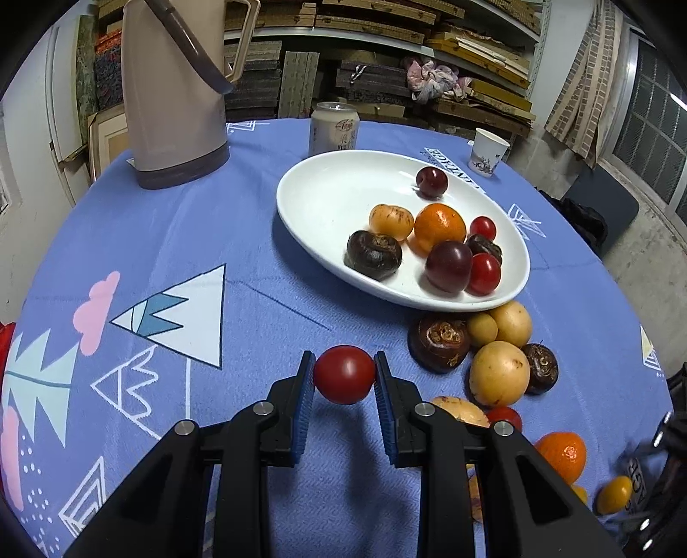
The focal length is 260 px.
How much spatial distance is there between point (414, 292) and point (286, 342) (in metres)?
0.101

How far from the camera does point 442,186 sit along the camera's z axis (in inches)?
11.29

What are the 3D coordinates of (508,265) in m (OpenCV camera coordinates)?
(0.163, -0.027, 0.227)

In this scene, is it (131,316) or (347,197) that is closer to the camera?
(131,316)

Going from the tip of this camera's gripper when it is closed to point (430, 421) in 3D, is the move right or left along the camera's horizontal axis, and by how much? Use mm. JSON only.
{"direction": "right", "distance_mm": 27}

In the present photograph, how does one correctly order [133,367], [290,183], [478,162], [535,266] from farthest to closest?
[478,162]
[535,266]
[290,183]
[133,367]

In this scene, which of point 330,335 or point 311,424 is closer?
point 311,424

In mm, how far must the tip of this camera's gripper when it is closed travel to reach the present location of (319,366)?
21

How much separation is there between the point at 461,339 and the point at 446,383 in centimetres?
3.2

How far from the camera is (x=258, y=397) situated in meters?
0.142

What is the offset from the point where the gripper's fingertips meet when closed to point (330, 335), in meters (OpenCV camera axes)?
(-0.009, -0.005, 0.045)

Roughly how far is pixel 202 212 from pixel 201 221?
17 mm

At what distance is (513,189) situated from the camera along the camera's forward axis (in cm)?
41.8

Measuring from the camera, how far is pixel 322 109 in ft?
0.902

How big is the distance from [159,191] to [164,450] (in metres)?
0.346

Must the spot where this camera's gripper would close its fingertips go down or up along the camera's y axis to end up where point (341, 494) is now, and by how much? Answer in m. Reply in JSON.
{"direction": "down", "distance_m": 0.074}

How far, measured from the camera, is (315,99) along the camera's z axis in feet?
4.075

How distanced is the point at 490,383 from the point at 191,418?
0.600 ft

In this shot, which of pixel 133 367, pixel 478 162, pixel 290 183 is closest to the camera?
pixel 133 367

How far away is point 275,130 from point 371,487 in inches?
20.71

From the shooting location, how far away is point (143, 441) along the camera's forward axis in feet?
0.348

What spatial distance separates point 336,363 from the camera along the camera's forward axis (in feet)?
0.356

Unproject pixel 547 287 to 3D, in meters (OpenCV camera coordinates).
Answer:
(0.239, -0.005, 0.244)

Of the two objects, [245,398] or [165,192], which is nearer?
[245,398]

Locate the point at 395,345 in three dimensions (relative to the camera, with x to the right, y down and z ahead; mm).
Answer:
(35, 36, 176)

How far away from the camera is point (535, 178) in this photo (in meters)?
1.254

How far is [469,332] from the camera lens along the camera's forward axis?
0.170m
